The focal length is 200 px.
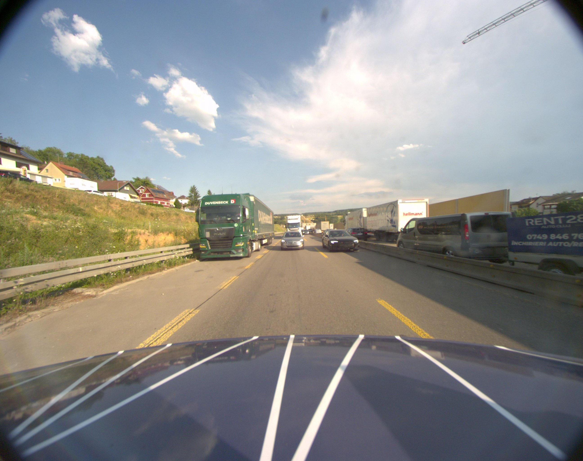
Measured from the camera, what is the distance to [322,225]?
65264 mm

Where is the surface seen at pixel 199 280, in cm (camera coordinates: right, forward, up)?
(-327, 718, -166)

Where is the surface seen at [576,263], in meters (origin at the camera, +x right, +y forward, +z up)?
(6.18, 4.46, -0.68)

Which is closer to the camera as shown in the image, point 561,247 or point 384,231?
point 561,247

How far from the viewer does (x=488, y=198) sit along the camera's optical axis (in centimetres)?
1817

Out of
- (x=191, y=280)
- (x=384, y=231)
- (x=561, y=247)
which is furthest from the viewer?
(x=384, y=231)

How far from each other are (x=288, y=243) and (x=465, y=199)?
19.1m

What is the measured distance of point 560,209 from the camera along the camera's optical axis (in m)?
64.3

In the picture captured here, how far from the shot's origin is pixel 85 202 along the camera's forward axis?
95.6 ft

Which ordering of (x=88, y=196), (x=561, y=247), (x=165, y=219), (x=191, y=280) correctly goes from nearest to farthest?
(x=561, y=247)
(x=191, y=280)
(x=88, y=196)
(x=165, y=219)

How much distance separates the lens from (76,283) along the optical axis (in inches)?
209

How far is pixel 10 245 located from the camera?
7122mm

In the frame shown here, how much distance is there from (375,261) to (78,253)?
13.2 metres

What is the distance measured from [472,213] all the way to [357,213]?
1206cm

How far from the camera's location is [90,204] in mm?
30107

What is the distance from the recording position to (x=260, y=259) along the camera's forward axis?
39.1ft

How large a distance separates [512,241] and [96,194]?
171 feet

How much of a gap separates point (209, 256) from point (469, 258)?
35.6ft

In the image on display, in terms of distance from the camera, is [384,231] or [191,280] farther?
[384,231]

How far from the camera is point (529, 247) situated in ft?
20.2

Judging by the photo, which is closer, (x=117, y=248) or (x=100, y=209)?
(x=117, y=248)

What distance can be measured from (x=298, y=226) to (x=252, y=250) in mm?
22722

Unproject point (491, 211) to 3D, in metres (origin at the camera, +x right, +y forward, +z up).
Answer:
(17.43, 17.96, 1.84)
